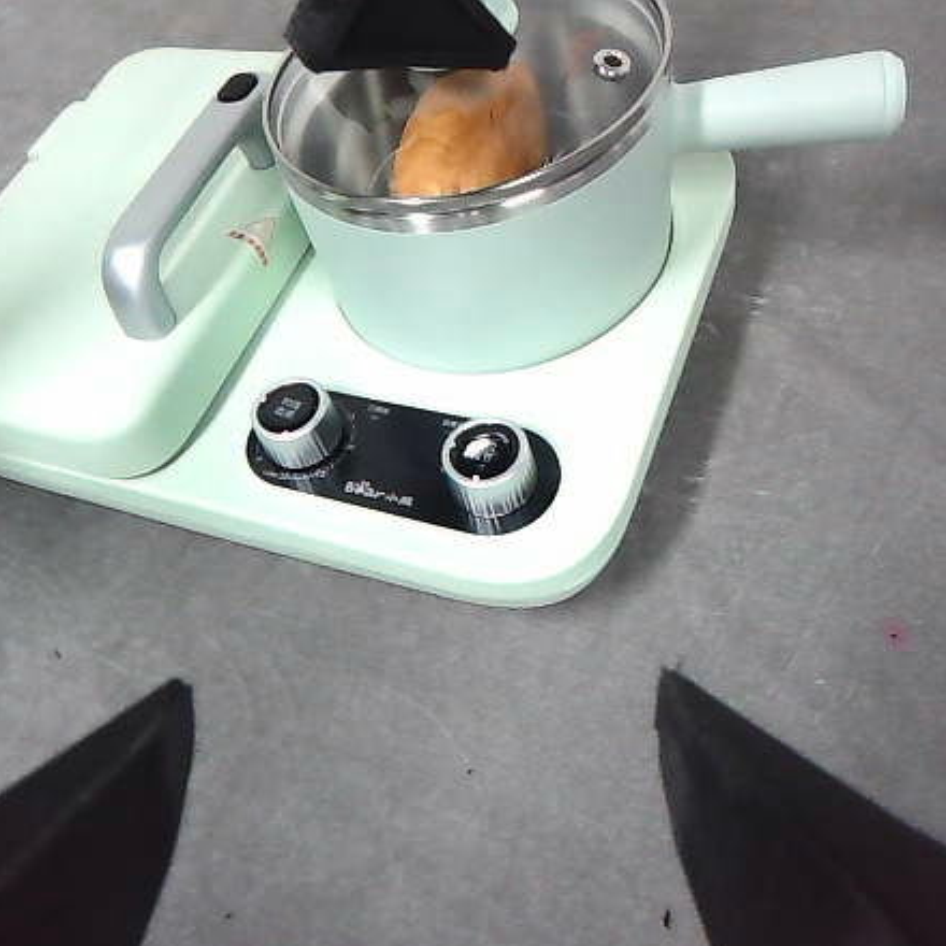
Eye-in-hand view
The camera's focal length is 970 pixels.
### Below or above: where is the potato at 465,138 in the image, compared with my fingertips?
Above

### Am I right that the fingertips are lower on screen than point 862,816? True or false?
False

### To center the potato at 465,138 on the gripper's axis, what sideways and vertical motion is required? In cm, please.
Right 1.7cm, then up 5.9cm

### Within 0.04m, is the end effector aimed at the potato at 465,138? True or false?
False

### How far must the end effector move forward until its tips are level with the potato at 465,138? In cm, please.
27.8cm

